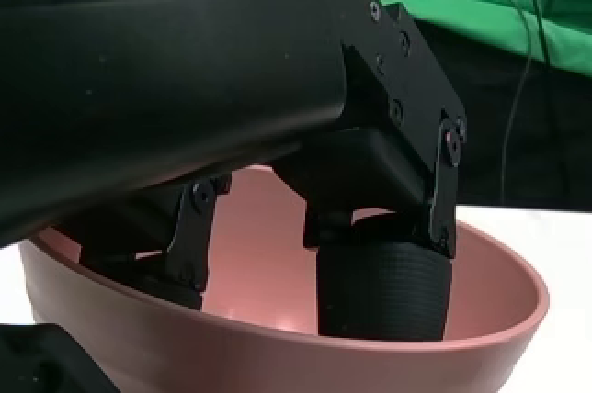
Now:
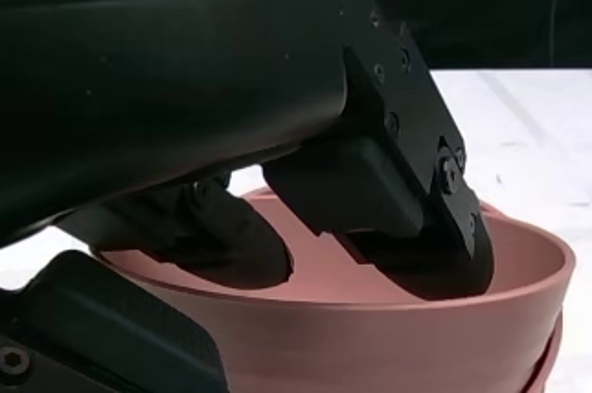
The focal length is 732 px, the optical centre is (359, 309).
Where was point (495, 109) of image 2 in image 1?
hidden
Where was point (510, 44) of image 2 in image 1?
[464, 172]
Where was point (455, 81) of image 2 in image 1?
hidden
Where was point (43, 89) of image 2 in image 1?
on the gripper
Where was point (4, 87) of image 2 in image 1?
on the gripper
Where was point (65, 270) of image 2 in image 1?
on the gripper
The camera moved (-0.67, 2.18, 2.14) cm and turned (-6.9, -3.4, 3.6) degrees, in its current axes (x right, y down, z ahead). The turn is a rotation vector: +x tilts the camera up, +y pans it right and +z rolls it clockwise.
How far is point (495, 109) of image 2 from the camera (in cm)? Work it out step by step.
Same point in image 1: hidden, so can't triangulate
Depth ~ 49.6 cm
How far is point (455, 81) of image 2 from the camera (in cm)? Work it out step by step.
Same point in image 1: hidden, so can't triangulate
Depth ~ 52.6 cm
